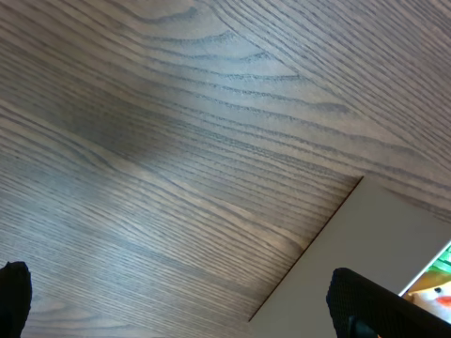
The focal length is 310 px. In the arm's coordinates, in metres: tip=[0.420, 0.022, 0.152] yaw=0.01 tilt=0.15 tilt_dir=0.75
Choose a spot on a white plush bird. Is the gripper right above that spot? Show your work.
White plush bird: at (444, 294)
Where the gripper would land: (158, 143)
Offset right in the picture ≈ 0.259 m
Offset up in the picture ≈ -0.136 m
Picture right, in the arm's axes = (cos(yaw), sin(yaw)) = (cos(0.01), sin(0.01)) = (1.000, 0.010)
Picture up, in the arm's axes = (-sin(yaw), cos(yaw)) = (-0.010, 1.000)
Move = offset right * picture right + offset up * picture up = 0.259 * (1.000, 0.010) + (-0.136) * (-0.010, 1.000) = (0.260, -0.133) m
New position = tip + move = (0.420, 0.022) + (0.260, -0.133) = (0.680, -0.111) m
Length of the move = sqrt(0.260^2 + (-0.133)^2) = 0.292 m
Lined up (within 0.02 m)? 0.292 >= 0.02, so no
